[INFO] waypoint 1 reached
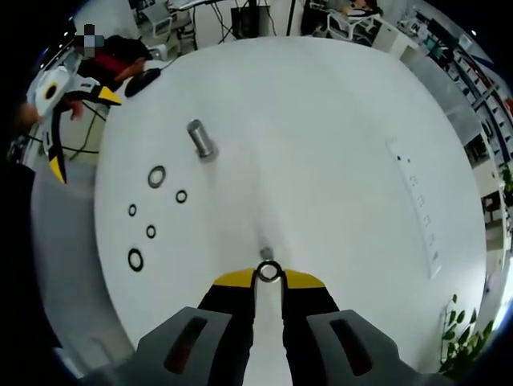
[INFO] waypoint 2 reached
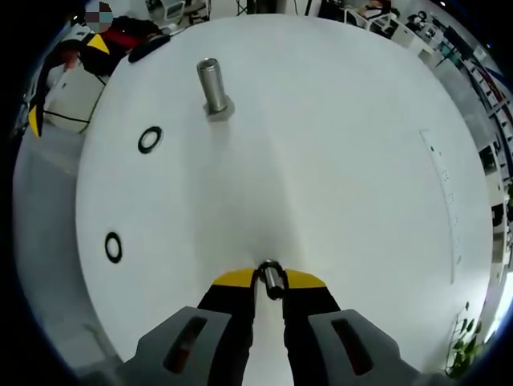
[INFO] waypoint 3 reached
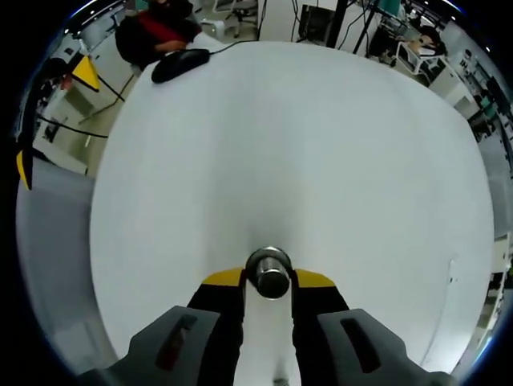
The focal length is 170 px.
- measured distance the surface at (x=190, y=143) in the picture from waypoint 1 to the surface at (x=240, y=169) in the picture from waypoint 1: 94 millimetres
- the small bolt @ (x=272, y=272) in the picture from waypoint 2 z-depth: 117 millimetres
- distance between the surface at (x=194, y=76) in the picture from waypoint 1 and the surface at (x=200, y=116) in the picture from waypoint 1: 142 millimetres
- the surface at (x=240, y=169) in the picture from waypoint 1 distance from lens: 225 millimetres
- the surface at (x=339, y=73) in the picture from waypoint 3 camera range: 210 millimetres
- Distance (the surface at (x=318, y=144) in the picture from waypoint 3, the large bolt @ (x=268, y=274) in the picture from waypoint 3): 145 millimetres
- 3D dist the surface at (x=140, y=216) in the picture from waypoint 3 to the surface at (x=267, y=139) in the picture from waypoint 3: 165 millimetres
